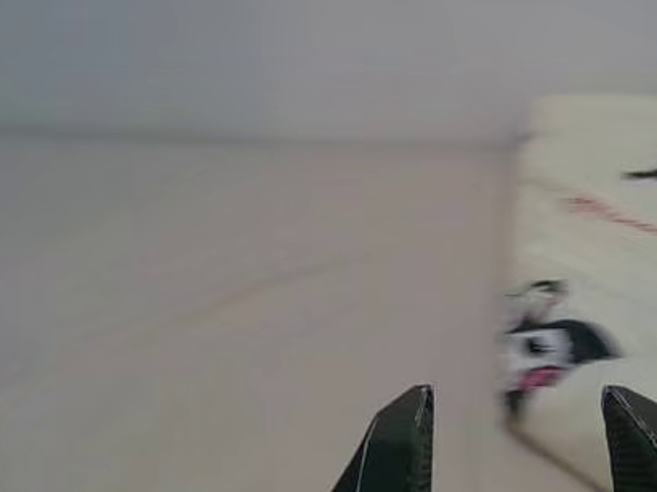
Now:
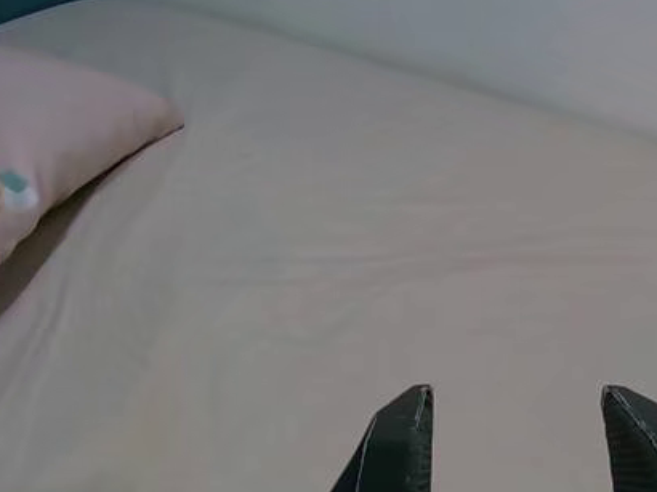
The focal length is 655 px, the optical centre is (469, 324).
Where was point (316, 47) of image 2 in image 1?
[7, 134]
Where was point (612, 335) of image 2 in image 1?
[384, 317]
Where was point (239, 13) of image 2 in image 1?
out of view
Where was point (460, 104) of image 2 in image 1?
[183, 157]
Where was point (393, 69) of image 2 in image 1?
[102, 139]
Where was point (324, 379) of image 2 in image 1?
[123, 441]
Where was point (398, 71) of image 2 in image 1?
[108, 139]
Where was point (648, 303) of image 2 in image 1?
[406, 282]
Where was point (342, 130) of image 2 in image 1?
[65, 209]
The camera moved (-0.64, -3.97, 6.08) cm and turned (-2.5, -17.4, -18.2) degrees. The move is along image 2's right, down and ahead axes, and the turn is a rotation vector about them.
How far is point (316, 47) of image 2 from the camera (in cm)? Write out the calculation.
Match in image 1: (7, 134)
Lens distortion: small
With the camera's turn undone = (7, 134) rotated by (2.5, 17.4, 18.2) degrees = (324, 39)
Shift in x = 324 - 316 = 8 px, too small to triangulate
Depth by eye ≈ 96.4 cm
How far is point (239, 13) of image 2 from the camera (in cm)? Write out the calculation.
Match in image 1: out of view, so can't triangulate
Depth by eye ≈ 101.3 cm
